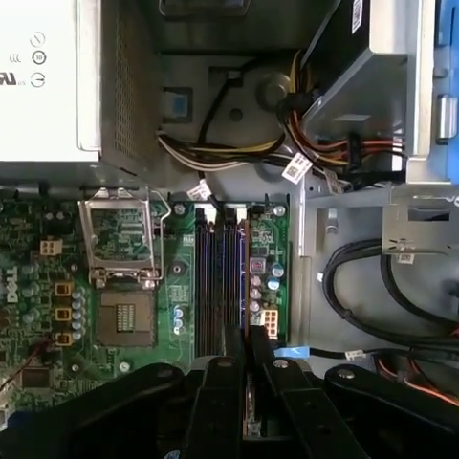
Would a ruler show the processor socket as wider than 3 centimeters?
yes

